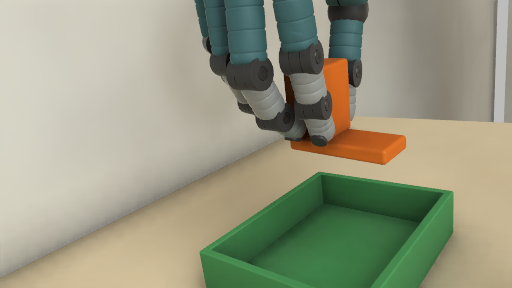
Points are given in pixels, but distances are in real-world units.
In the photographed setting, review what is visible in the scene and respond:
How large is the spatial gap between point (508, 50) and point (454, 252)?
4.671ft

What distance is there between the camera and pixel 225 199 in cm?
37.1

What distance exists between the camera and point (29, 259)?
1.007 feet

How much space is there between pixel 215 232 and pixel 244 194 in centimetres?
6.9

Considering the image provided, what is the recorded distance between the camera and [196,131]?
16.67 inches

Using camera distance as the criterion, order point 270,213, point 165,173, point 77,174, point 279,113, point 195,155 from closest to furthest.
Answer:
point 279,113 → point 270,213 → point 77,174 → point 165,173 → point 195,155

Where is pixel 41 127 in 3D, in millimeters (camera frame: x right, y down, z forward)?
(-159, -12, 306)

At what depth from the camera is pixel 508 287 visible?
21.4 cm

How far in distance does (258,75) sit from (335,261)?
0.421 ft

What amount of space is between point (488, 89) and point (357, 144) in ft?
4.901

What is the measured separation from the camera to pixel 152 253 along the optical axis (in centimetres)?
29.6

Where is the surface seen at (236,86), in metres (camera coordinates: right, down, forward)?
(-0.009, -0.027, 0.193)

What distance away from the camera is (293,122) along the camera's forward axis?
8.29 inches

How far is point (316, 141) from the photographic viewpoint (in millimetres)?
209

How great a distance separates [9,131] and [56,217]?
7.5 cm

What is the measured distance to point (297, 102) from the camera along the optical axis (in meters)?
0.199

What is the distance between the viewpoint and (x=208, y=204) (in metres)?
0.366

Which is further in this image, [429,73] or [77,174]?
[429,73]

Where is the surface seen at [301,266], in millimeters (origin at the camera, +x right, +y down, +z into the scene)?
(27, 74, 248)

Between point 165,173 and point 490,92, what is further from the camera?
point 490,92

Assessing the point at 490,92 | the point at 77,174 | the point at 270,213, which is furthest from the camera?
the point at 490,92

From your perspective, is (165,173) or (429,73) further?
(429,73)

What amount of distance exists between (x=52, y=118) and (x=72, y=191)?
0.060m
